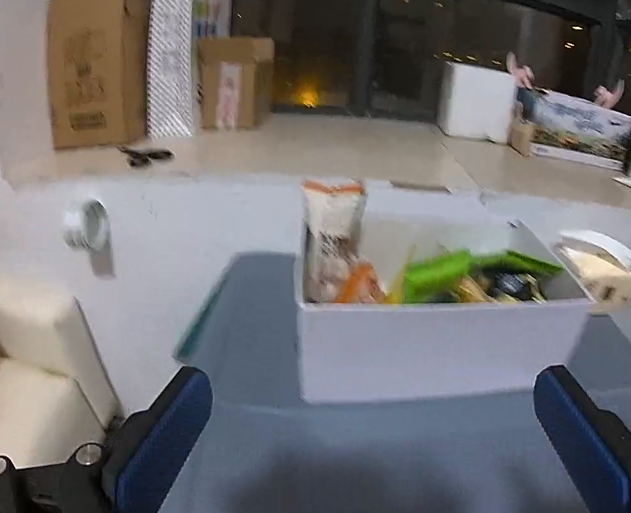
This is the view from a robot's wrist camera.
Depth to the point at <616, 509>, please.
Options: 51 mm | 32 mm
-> 51 mm
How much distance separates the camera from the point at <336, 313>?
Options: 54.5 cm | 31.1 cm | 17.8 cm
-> 31.1 cm
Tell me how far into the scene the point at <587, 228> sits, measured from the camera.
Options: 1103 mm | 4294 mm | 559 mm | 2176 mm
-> 559 mm
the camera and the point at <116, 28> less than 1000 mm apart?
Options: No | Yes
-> Yes
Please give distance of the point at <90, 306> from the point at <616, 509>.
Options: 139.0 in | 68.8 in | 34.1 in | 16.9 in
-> 34.1 in
